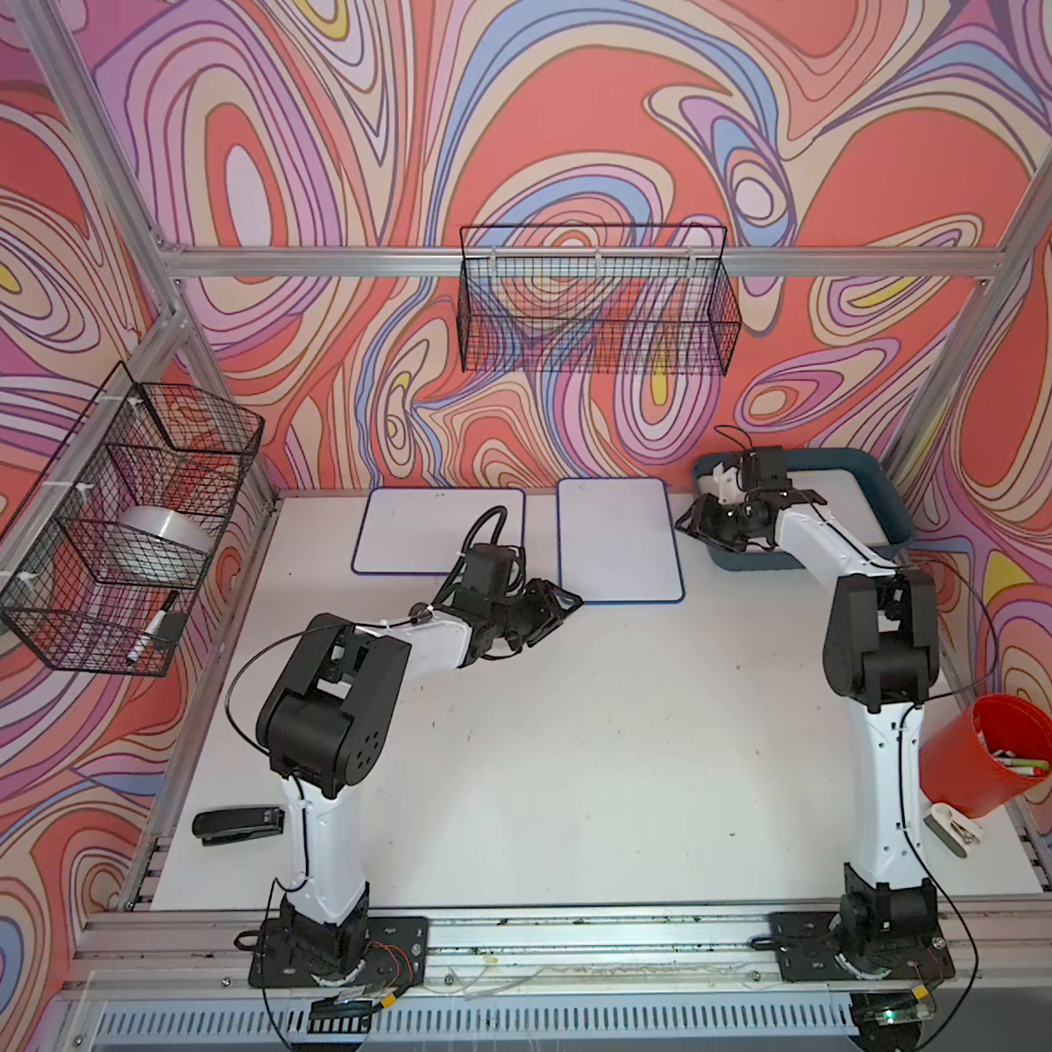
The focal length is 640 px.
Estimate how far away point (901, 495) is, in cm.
120.0
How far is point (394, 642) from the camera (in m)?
0.561
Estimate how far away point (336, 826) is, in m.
0.560
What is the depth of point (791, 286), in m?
0.969
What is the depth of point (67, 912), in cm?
73.9
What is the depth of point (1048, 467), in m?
0.848
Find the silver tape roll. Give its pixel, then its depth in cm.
(148, 546), 70.9 cm
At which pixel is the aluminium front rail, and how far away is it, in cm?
(610, 957), 75.5 cm
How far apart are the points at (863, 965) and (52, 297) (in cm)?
117.8
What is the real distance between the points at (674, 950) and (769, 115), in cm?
103.0
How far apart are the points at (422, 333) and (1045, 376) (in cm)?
88.1
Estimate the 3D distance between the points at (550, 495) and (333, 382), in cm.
43.6
